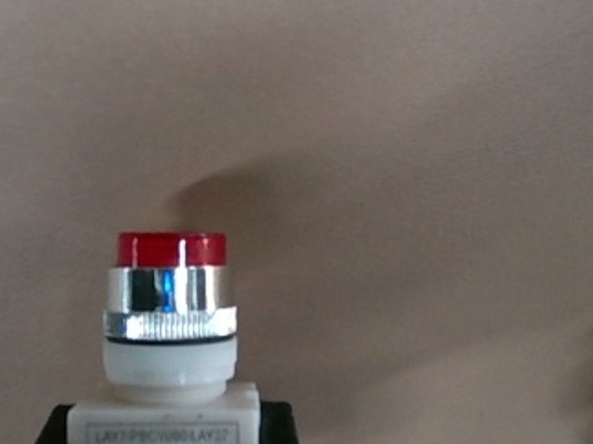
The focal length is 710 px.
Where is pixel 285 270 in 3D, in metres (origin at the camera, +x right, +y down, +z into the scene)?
(-0.003, 0.012, 0.174)

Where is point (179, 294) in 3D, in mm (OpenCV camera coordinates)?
(-23, 14, 137)

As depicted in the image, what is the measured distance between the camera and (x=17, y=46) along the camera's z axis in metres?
0.148

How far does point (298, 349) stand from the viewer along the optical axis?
0.598 feet

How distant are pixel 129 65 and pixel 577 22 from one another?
0.321ft

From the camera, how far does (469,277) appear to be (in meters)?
0.179

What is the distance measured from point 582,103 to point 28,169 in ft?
0.415

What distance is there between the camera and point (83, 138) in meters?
0.157

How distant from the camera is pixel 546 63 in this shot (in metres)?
0.161

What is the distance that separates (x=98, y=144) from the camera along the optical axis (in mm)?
158

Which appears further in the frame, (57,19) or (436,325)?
(436,325)

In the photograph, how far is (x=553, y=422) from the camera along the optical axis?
197 mm

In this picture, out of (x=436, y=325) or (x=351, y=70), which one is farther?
(x=436, y=325)

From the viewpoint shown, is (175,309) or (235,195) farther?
(235,195)

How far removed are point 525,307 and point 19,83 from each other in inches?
5.21

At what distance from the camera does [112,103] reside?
0.507ft

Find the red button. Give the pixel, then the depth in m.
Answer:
(169, 314), 0.138 m

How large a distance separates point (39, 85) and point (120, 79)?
0.059 ft
